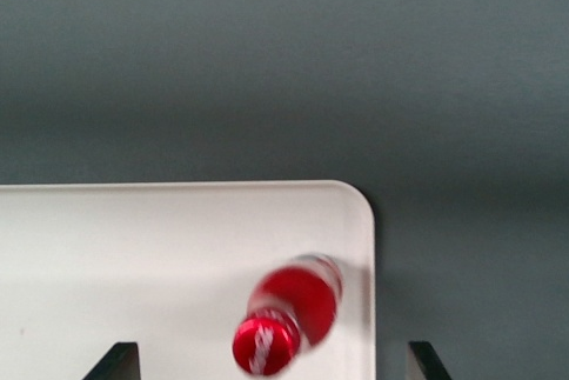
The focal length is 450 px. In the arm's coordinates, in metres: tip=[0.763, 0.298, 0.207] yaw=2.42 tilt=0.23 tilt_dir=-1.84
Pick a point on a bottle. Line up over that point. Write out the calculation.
Bottle: at (288, 315)
Going straight down, the gripper lands at: (284, 326)
Offset right in the picture ~ 0.001 m
Offset up in the picture ~ 0.002 m
Picture right, in the arm's axes = (cos(yaw), sin(yaw)) = (cos(2.42), sin(2.42)) = (-0.751, 0.661)
Picture up, in the arm's axes = (-sin(yaw), cos(yaw)) = (-0.661, -0.751)
Move = offset right * picture right + offset up * picture up = 0.001 * (-0.751, 0.661) + 0.002 * (-0.661, -0.751) = (-0.002, -0.001) m
New position = tip + move = (0.763, 0.298) + (-0.002, -0.001) = (0.761, 0.297) m
Distance to move = sqrt((-0.002)**2 + (-0.001)**2) = 0.002 m
Already lined up (within 0.02 m)? 0.002 < 0.02, so yes
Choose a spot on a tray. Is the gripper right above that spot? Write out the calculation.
Tray: at (93, 264)
Going straight down, the gripper lands at: (284, 326)
Offset right in the picture ~ -0.192 m
Offset up in the picture ~ 0.015 m
Picture right, in the arm's axes = (cos(yaw), sin(yaw)) = (cos(2.42), sin(2.42)) = (-0.751, 0.661)
Picture up, in the arm's axes = (-sin(yaw), cos(yaw)) = (-0.661, -0.751)
Move = offset right * picture right + offset up * picture up = -0.192 * (-0.751, 0.661) + 0.015 * (-0.661, -0.751) = (0.134, -0.138) m
New position = tip + move = (0.763, 0.298) + (0.134, -0.138) = (0.897, 0.160) m
Distance to move = sqrt(0.134**2 + (-0.138)**2) = 0.192 m
Lined up (within 0.02 m)? 0.192 >= 0.02, so no
